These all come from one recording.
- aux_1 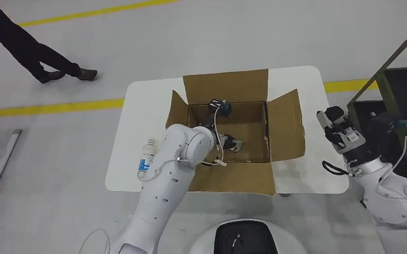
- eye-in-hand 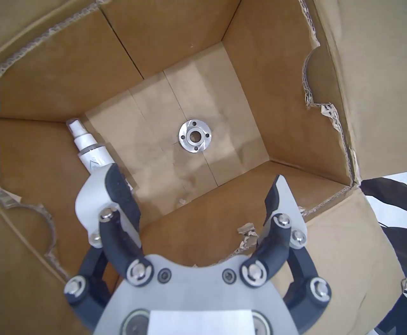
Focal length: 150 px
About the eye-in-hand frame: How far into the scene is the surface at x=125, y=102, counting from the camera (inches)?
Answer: It's roughly 9.5 inches from the lens.
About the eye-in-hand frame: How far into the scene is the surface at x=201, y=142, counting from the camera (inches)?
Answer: Roughly 9.8 inches from the viewpoint.
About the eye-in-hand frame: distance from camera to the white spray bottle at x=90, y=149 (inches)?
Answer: Around 8.5 inches.
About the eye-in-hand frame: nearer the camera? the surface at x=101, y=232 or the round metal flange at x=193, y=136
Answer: The surface at x=101, y=232 is closer.
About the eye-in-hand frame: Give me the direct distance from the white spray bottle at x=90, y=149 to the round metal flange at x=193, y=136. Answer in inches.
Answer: About 6.2 inches, straight-line.
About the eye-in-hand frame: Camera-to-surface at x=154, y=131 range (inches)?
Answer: Estimated at 10.2 inches.
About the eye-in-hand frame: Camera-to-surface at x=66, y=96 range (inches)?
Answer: Its depth is about 6.6 inches.
